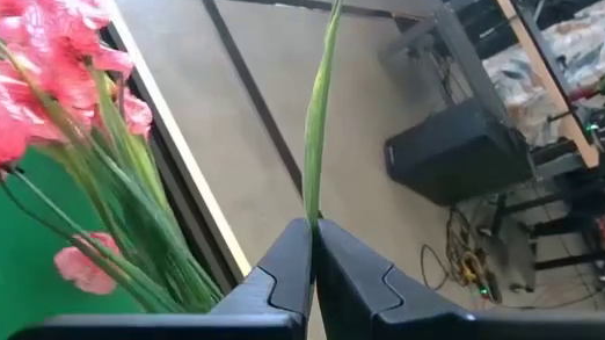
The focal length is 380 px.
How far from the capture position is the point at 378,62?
8.661 ft

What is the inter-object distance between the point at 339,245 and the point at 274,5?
2129 millimetres

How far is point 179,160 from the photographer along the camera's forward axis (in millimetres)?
241

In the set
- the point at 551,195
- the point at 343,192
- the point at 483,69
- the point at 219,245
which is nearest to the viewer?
the point at 219,245

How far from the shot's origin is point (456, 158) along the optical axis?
6.537ft

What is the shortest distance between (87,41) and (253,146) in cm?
138.2

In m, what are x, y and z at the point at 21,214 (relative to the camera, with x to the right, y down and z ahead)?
(-0.136, 0.021, 0.174)

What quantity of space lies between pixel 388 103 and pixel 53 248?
246.8 centimetres

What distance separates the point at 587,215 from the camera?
2.896 m

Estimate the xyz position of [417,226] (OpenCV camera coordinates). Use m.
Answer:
(0.656, 0.325, 2.182)

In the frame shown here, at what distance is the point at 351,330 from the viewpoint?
72mm

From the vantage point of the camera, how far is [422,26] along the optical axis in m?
2.522

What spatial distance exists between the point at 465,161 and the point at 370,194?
1.747ft

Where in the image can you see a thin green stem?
(319, 96)

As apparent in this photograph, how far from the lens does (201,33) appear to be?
1.552 meters

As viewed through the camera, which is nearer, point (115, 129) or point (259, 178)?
point (115, 129)

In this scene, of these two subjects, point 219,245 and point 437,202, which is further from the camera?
point 437,202

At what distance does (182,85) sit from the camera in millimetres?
1383
